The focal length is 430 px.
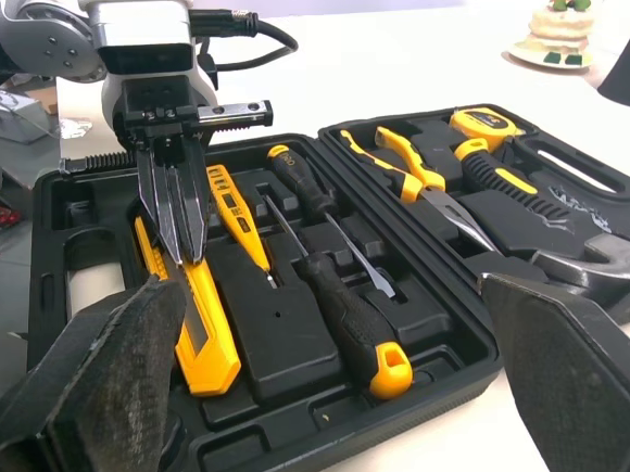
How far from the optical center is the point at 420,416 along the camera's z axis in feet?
0.541

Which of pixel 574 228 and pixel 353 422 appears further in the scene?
pixel 574 228

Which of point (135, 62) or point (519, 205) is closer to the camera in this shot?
point (135, 62)

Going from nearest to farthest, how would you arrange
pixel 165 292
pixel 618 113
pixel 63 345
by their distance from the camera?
pixel 63 345, pixel 165 292, pixel 618 113

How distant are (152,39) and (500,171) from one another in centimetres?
23.2

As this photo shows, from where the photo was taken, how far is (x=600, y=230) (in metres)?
0.253

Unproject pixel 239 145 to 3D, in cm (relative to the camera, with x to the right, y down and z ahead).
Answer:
(-5.6, -6.6, 31.3)

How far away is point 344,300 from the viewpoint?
203 millimetres

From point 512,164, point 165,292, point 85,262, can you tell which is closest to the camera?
point 165,292

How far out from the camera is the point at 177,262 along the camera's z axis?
0.210m

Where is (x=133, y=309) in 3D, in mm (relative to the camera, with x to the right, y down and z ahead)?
(-32, 13, 73)

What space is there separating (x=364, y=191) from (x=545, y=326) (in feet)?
0.685

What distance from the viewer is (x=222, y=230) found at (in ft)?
0.845

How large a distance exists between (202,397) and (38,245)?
123 mm

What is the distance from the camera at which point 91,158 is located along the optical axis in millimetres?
276

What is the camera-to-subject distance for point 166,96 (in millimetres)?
218

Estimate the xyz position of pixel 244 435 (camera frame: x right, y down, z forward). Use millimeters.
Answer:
(-28, 79, 166)

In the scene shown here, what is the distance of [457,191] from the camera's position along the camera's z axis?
309 mm

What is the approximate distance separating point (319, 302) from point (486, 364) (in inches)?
3.10

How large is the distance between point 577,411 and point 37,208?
270 millimetres

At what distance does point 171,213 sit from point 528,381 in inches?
7.11

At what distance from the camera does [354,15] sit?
77.5 centimetres

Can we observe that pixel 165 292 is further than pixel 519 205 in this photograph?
No
